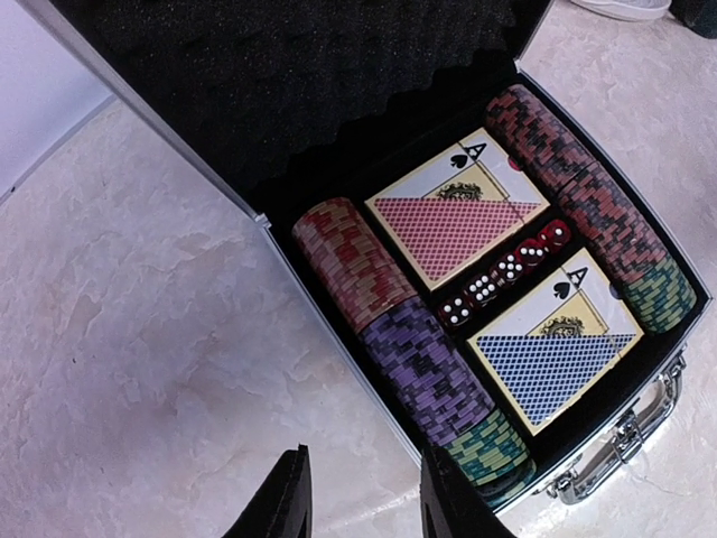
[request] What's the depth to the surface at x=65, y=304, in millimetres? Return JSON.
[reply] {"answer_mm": 262}
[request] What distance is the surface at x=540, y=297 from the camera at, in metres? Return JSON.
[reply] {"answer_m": 0.200}
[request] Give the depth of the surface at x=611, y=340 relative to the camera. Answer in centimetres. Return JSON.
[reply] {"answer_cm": 18.9}
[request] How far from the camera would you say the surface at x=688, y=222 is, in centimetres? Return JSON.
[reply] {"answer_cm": 22.4}
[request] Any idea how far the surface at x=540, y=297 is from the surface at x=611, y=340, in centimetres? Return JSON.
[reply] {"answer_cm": 5.0}
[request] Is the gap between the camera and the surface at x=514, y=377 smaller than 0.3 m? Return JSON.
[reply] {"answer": true}
